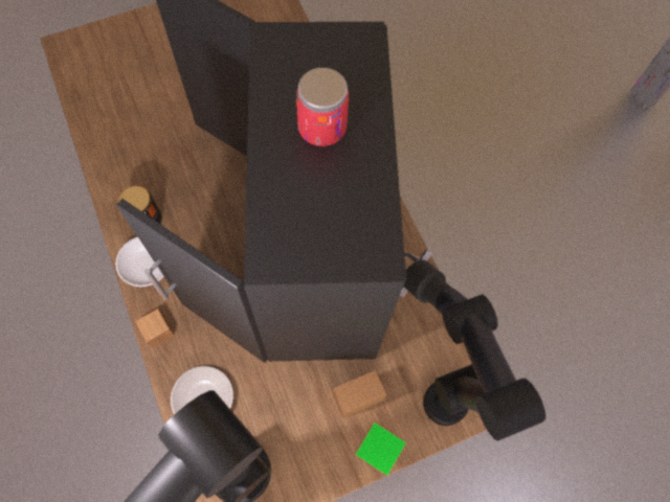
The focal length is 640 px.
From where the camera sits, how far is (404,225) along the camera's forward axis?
153.4cm

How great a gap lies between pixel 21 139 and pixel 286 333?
1.914 metres

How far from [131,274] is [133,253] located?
0.167ft

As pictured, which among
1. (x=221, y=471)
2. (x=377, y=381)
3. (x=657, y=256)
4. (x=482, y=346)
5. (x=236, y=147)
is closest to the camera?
(x=221, y=471)

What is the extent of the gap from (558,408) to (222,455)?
1.699m

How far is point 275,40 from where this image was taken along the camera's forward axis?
109.4 centimetres

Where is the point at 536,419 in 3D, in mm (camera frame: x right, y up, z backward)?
(304, -255, -965)

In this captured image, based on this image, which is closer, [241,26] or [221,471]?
[221,471]

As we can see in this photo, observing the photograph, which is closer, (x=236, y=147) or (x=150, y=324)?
(x=150, y=324)

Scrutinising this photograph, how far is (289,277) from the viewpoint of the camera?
932mm

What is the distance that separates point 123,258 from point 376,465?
0.727m

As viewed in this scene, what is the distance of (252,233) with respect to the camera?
3.143 ft

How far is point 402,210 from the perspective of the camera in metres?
1.548

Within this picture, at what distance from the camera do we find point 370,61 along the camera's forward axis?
1.083 m

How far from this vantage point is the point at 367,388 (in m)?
1.308

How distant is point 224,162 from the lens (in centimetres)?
158.7

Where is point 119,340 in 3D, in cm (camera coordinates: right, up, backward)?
(-76.5, -31.8, -227.3)

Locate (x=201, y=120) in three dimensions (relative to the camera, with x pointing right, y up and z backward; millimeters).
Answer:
(-329, 321, -1577)

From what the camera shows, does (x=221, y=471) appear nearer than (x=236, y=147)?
Yes

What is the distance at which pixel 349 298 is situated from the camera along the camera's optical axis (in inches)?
39.38

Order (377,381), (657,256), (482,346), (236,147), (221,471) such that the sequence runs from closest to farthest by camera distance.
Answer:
(221,471)
(482,346)
(377,381)
(236,147)
(657,256)

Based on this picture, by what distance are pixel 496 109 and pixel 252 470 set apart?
200.6 cm

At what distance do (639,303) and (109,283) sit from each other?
1.959m
